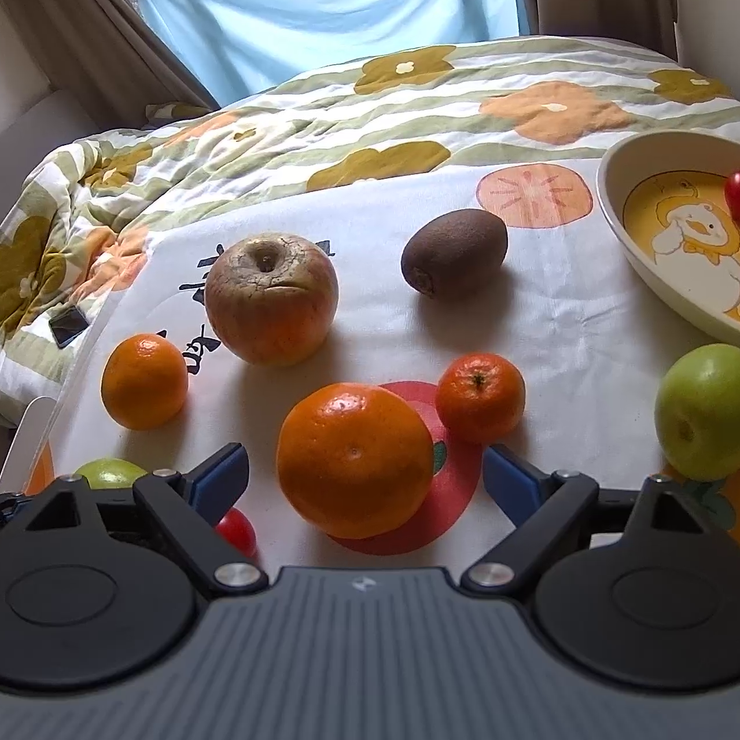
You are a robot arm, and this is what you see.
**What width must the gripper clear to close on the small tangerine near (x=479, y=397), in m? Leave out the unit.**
0.039

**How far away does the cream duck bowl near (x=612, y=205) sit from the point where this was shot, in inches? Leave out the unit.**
8.3

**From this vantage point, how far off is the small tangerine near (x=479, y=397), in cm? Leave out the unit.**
16.9

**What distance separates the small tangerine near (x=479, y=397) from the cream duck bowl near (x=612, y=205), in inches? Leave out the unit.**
5.8

